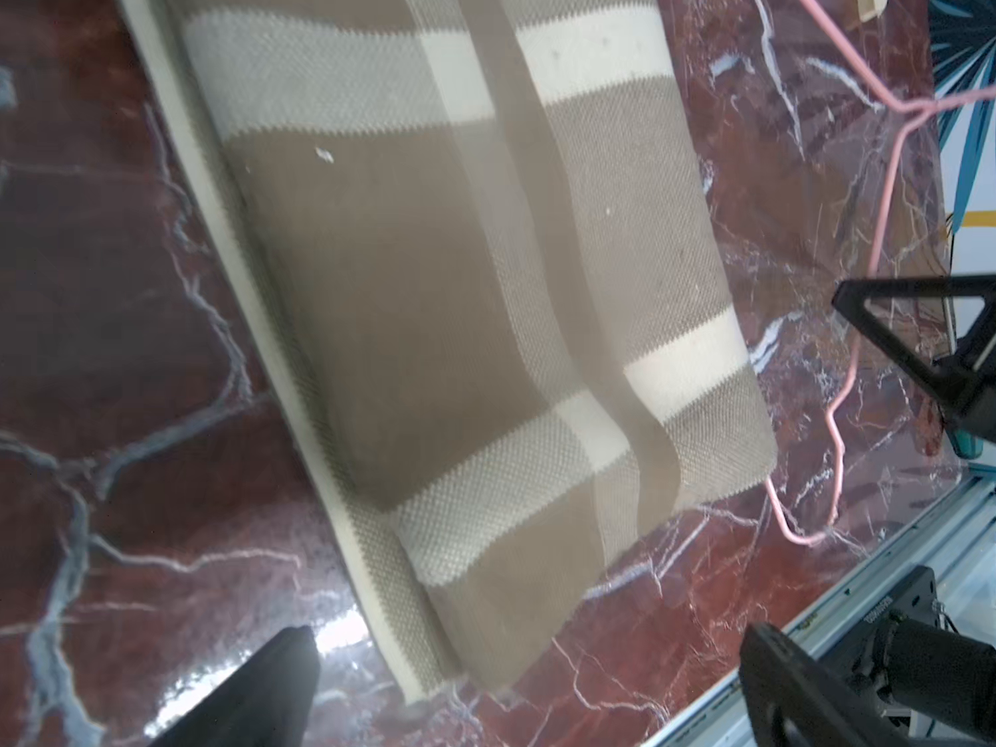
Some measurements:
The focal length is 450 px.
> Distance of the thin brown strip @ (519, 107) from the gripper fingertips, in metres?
approximately 0.189m
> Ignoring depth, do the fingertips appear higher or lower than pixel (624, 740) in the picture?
higher
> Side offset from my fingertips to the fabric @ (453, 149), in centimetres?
left: 2.7cm
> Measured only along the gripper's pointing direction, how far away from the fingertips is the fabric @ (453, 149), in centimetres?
approximately 13.1cm
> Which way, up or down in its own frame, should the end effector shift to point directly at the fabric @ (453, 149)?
up
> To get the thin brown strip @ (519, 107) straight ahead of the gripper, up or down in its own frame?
up
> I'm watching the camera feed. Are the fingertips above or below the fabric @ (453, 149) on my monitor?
below
